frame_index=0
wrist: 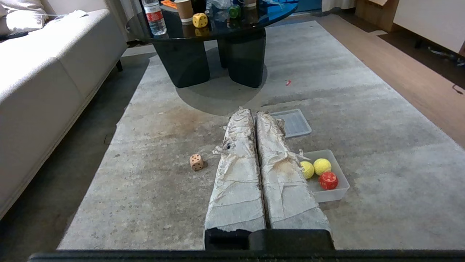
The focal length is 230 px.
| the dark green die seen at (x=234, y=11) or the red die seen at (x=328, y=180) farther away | the dark green die |
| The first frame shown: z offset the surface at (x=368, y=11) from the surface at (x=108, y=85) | 0.283 m |
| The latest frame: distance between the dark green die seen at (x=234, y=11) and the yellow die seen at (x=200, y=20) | 0.169 m |
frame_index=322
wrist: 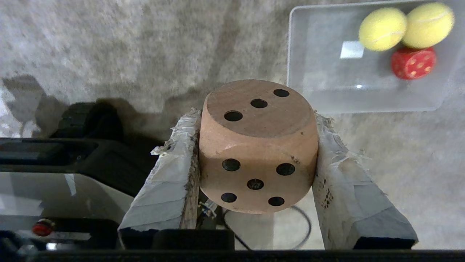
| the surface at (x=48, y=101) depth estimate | 0.544 m |
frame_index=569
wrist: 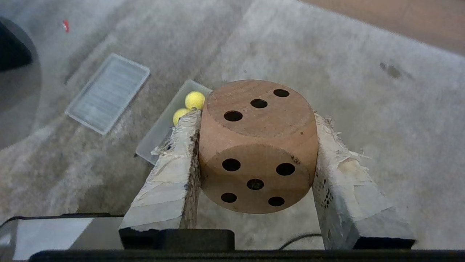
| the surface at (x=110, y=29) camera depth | 0.921 m |
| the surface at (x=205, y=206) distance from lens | 0.663 m |
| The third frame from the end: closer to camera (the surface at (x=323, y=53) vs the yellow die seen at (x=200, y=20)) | the yellow die seen at (x=200, y=20) |
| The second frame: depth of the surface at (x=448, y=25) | 0.349 m |
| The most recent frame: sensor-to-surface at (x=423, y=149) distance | 0.676 m |
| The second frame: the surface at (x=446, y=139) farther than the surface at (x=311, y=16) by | 0.127 m |
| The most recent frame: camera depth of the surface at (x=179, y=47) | 0.861 m |
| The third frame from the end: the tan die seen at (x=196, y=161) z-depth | 0.963 m |
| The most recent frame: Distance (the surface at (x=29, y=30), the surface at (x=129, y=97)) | 0.592 m |
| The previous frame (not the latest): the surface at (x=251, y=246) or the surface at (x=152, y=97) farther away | the surface at (x=251, y=246) |
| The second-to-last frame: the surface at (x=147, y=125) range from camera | 0.562 m |
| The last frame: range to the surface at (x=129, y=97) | 0.798 m |
